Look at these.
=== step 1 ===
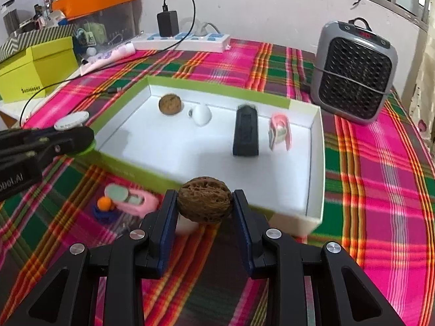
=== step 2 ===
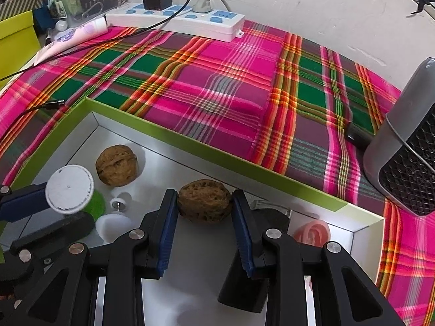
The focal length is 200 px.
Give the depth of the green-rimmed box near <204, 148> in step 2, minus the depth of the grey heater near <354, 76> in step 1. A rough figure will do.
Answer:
-75 mm
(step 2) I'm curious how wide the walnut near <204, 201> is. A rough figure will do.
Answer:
29 mm
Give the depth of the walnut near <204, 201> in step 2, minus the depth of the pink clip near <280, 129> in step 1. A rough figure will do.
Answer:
-107 mm
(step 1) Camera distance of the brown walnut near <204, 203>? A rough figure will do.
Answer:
101 mm
